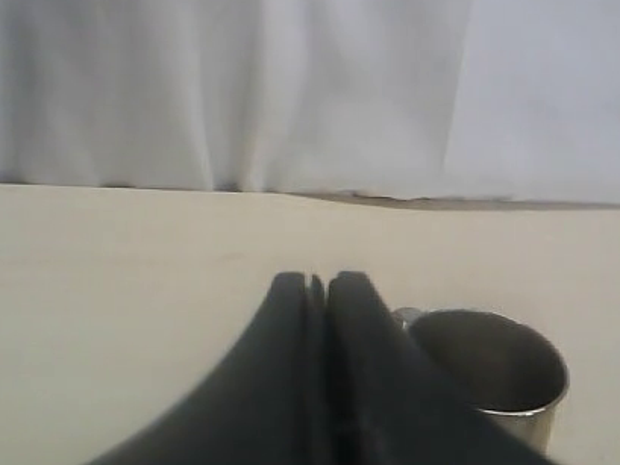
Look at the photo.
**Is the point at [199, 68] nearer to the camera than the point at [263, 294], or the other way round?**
the point at [263, 294]

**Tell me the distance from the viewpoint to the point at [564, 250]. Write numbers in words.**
sixty-five centimetres

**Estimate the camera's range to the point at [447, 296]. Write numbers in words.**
fifty-seven centimetres

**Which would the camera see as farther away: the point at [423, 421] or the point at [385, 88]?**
the point at [385, 88]

